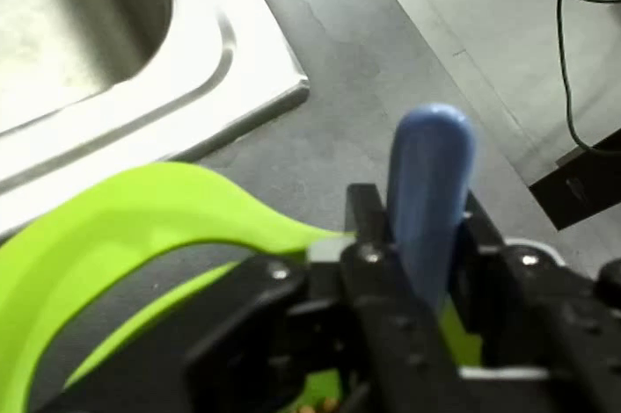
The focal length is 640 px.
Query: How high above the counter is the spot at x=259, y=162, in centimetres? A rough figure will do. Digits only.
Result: 0
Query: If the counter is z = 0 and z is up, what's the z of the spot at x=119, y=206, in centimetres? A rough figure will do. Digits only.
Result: 8
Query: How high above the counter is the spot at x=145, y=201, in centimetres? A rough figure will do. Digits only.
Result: 8
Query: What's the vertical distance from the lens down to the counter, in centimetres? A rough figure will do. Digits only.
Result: 26
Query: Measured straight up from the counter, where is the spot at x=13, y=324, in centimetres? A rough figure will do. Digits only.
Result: 8
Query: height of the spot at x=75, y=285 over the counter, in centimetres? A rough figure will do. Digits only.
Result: 8
